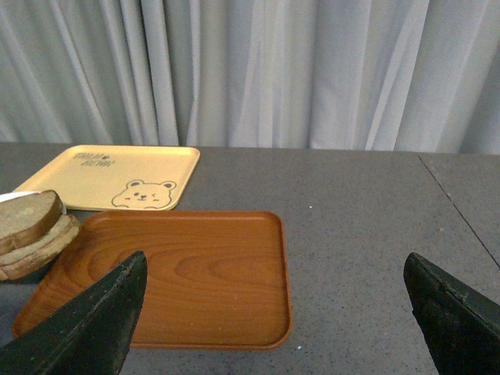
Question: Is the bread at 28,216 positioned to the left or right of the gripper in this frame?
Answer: left

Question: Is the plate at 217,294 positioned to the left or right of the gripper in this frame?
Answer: left

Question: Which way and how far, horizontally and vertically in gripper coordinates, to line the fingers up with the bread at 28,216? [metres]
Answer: left 0.29 metres / down 0.15 metres

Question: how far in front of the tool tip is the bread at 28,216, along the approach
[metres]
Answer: 0.25 metres

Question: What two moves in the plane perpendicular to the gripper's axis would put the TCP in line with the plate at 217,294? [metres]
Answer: left 0.05 metres / down 0.23 metres

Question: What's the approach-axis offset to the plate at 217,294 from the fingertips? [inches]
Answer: 7 inches

